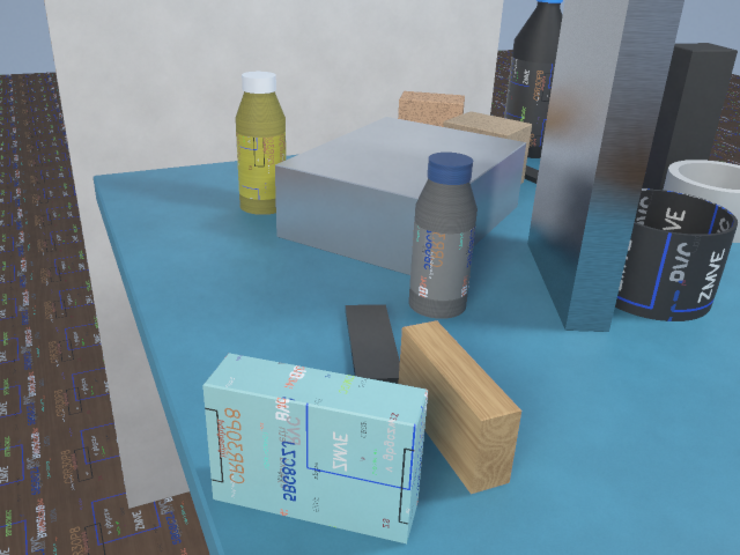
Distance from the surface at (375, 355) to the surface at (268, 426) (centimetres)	14.8 centimetres
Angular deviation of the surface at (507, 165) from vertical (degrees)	1°
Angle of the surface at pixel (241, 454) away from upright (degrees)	0°
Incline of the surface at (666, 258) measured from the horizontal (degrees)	90°
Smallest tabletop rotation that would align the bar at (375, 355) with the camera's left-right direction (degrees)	84°
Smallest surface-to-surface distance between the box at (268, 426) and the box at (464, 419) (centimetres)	2.8 centimetres
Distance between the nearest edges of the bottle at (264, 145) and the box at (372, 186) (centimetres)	3.2 centimetres
